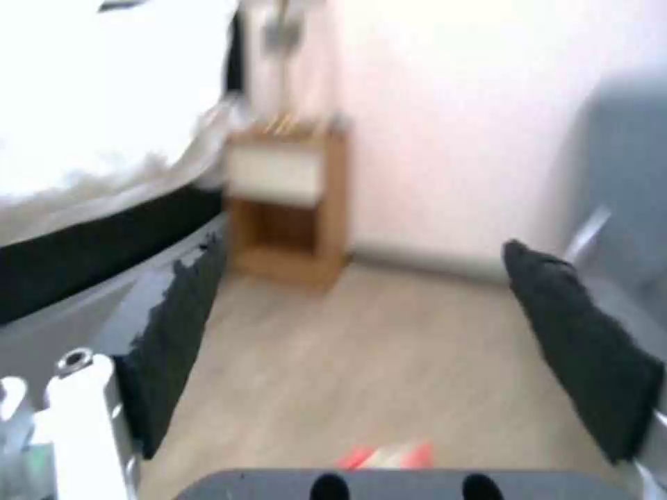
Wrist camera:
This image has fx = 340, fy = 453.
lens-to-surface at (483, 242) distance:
133.8 centimetres
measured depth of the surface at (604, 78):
109.7 centimetres
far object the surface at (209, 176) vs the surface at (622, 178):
The surface at (209, 176)
